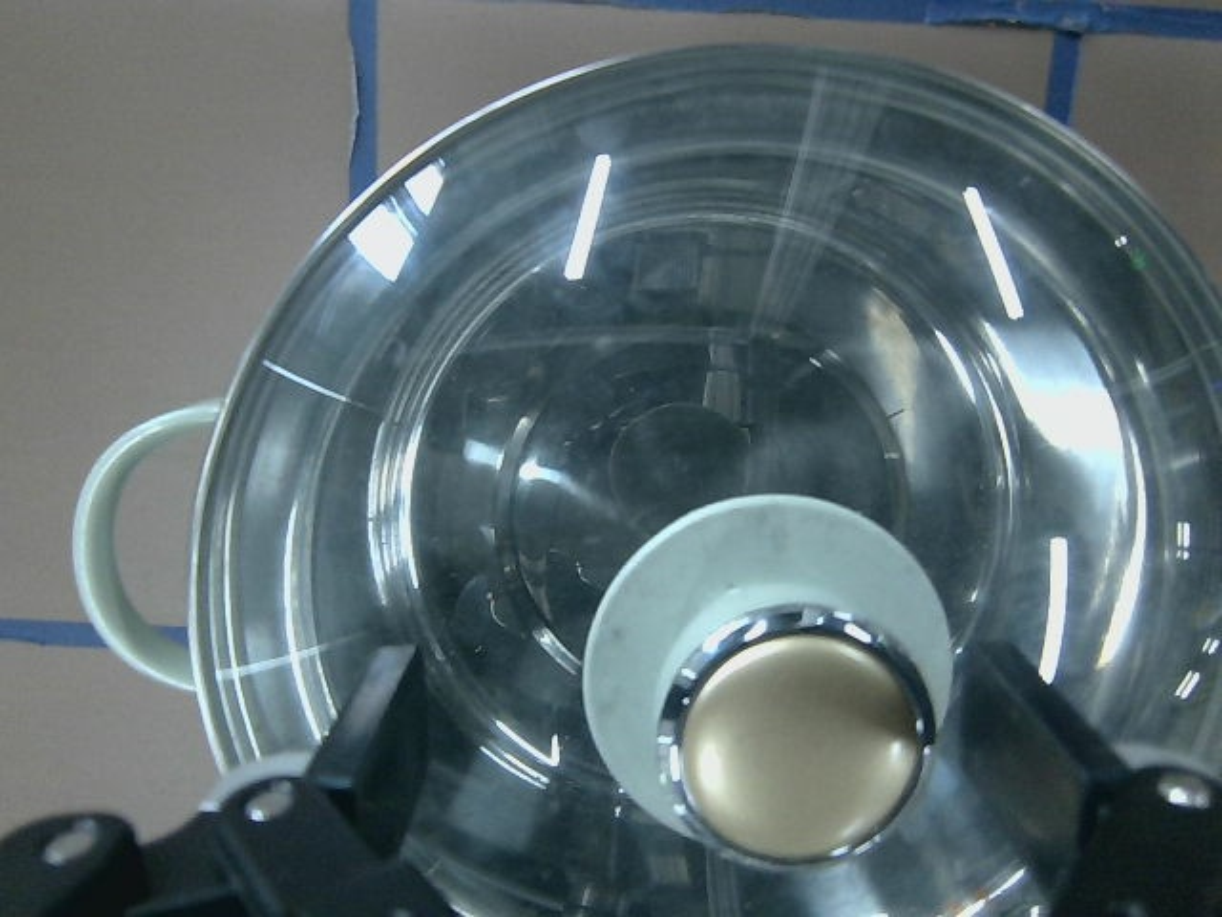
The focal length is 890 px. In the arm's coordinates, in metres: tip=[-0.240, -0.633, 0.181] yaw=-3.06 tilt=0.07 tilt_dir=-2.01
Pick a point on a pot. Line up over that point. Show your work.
Pot: pixel (808, 440)
Spot straight below the gripper: (691, 672)
Offset right in the picture ≈ 0.050 m
Offset up in the picture ≈ 0.023 m
Picture right, in the arm's axes = (cos(yaw), sin(yaw)) = (cos(-3.06), sin(-3.06)) = (-0.997, -0.082)
Picture up, in the arm's axes = (-sin(yaw), cos(yaw)) = (0.082, -0.997)
Move = offset right × picture right + offset up × picture up = 0.050 × (-0.997, -0.082) + 0.023 × (0.082, -0.997) = (-0.048, -0.027) m
Goal = tip + move = (-0.240, -0.633) + (-0.048, -0.027) = (-0.288, -0.660) m
Distance to move = √((-0.048)² + (-0.027)²) = 0.055 m
Lined up to begin with (within 0.02 m)? 0.055 ≥ 0.02, so no
